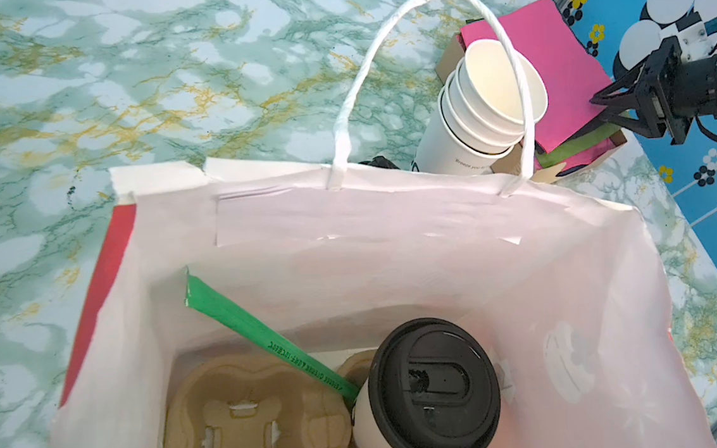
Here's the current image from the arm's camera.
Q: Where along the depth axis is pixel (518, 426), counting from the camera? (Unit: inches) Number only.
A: 10.0
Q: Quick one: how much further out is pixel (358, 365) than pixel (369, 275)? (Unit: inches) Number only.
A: 4.3
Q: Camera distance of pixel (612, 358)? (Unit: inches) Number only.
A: 7.4
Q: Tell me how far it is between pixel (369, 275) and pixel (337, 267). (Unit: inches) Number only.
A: 1.0
